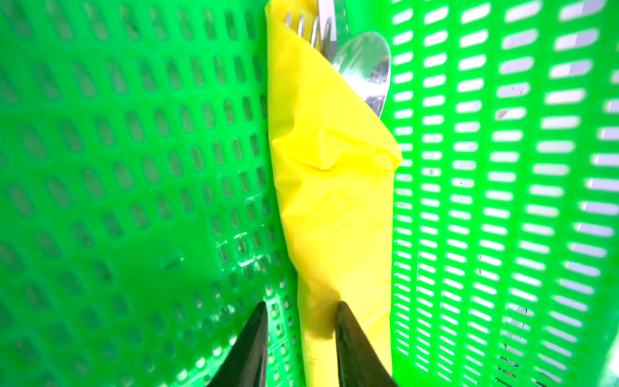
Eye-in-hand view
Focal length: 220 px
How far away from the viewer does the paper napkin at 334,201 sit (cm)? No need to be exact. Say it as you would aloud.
Nine centimetres
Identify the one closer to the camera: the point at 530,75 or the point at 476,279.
The point at 530,75
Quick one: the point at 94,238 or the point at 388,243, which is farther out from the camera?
The point at 388,243
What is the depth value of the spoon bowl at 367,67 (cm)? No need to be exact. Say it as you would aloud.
Eleven centimetres
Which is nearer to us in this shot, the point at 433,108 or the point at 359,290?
The point at 359,290
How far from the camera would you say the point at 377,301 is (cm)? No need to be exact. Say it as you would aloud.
Eleven centimetres
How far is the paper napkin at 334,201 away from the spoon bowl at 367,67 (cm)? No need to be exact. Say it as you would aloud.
Six centimetres
